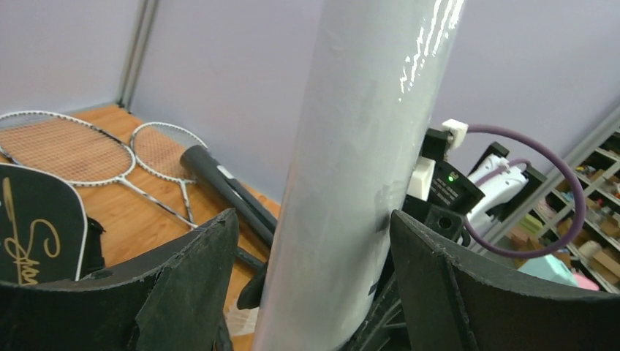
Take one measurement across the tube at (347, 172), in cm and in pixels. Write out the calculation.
Physical size ~ 5.4 cm
Edges: (292, 157), (406, 188)
Size in the image = sqrt((406 - 292)**2 + (188 - 157)**2) = 118 px
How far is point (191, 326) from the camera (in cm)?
9.4
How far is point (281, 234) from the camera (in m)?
0.15
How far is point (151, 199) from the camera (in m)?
0.60
